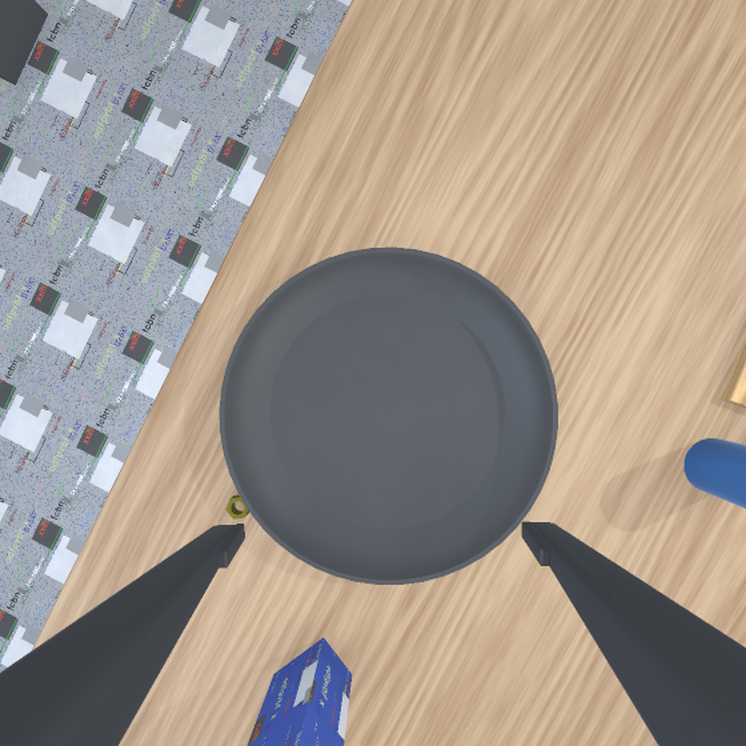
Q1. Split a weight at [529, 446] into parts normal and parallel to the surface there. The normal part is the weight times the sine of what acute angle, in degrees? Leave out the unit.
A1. 44

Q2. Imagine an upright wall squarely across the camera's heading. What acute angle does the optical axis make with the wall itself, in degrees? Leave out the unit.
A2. 3

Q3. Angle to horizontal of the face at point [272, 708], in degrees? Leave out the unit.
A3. 90

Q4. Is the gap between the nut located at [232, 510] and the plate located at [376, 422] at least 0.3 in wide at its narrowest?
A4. Yep.

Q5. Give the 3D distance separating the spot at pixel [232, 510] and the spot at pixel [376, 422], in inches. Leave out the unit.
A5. 5.1

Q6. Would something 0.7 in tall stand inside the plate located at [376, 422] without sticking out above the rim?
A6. Yep.

